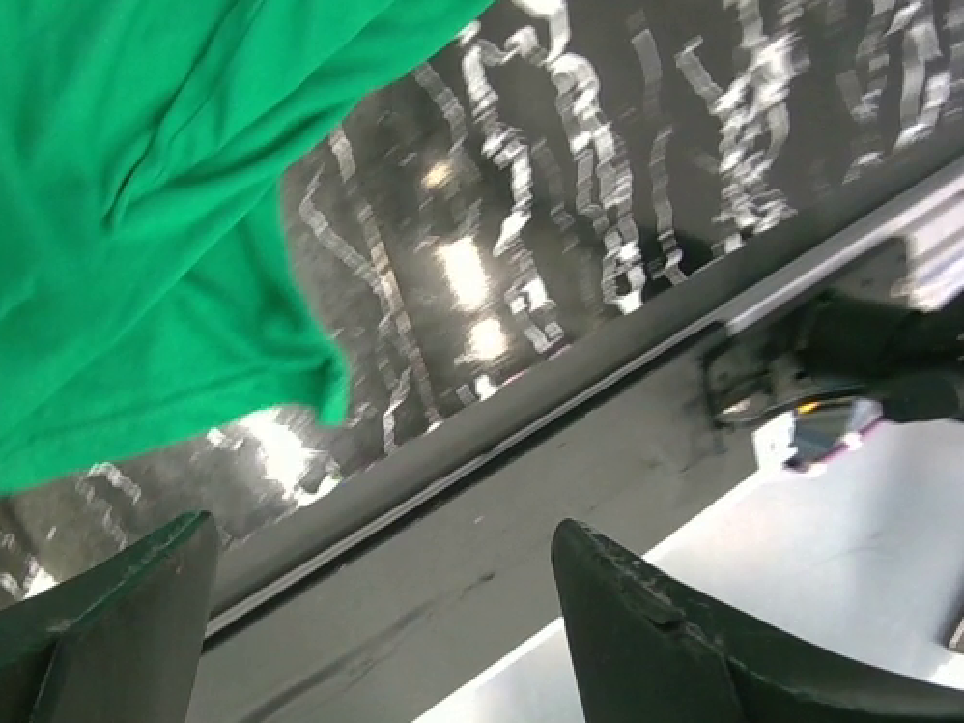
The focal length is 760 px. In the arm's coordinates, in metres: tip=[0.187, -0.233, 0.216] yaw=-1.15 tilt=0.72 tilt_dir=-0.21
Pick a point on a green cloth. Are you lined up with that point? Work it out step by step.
Green cloth: at (33, 155)
Where the gripper would land, going straight down: (169, 349)
Error right in the picture ≈ -0.046 m
Error up in the picture ≈ 0.075 m
Picture right, in the arm's axes = (cos(yaw), sin(yaw)) = (cos(-1.15), sin(-1.15)) = (0.408, -0.913)
Picture up, in the arm's axes = (-sin(yaw), cos(yaw)) = (0.913, 0.408)
Move = error right × picture right + error up × picture up = -0.046 × (0.408, -0.913) + 0.075 × (0.913, 0.408) = (0.050, 0.073) m
New position = tip + move = (0.187, -0.233) + (0.050, 0.073) = (0.237, -0.160) m
Distance to move = √(0.050² + 0.073²) = 0.088 m
Lined up (within 0.02 m)? 0.088 ≥ 0.02, so no
